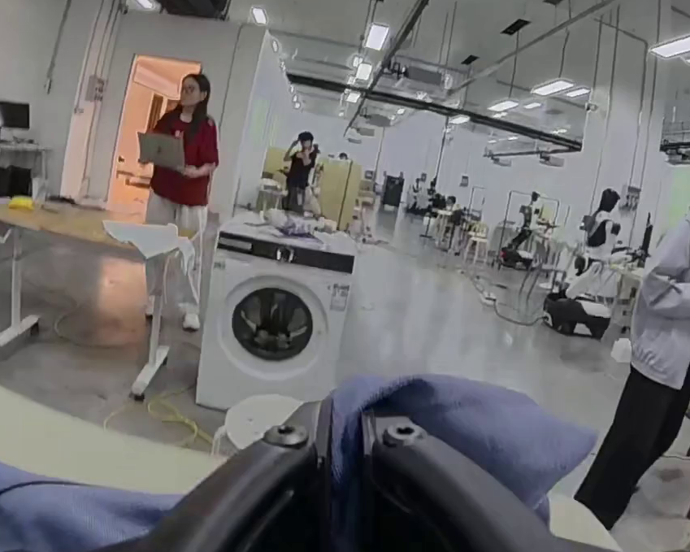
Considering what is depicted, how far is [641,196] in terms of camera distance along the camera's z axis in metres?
6.174

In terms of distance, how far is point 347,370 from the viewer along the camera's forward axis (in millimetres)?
2847

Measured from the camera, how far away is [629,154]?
19.798 feet

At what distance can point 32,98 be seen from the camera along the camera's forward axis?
5354 mm

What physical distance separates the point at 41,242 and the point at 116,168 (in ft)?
9.746

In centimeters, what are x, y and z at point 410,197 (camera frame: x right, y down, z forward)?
(112.6, -133.6, 783.9)

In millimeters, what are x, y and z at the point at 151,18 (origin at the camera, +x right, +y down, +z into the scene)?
(-3028, -3837, 5916)

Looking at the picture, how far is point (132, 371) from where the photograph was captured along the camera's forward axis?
2188mm

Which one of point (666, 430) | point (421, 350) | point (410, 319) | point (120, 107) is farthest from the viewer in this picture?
point (120, 107)

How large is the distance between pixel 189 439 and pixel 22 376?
0.865 metres

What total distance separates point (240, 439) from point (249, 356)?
84.4 cm

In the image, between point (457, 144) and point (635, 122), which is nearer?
point (635, 122)

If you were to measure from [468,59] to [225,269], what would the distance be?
7.765 metres

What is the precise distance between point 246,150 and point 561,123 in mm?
5836

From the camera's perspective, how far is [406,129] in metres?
7.610

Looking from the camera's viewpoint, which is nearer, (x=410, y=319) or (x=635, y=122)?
(x=410, y=319)

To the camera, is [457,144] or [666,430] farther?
[457,144]

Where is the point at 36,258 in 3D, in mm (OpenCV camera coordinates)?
(-2650, -57, 3420)

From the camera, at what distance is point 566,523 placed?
2.652 feet

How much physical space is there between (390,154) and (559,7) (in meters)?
4.724

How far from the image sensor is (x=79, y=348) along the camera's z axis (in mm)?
2233

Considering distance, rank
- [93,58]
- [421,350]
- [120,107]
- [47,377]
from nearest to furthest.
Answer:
[47,377] < [421,350] < [93,58] < [120,107]

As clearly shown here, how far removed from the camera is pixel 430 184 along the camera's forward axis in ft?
25.450
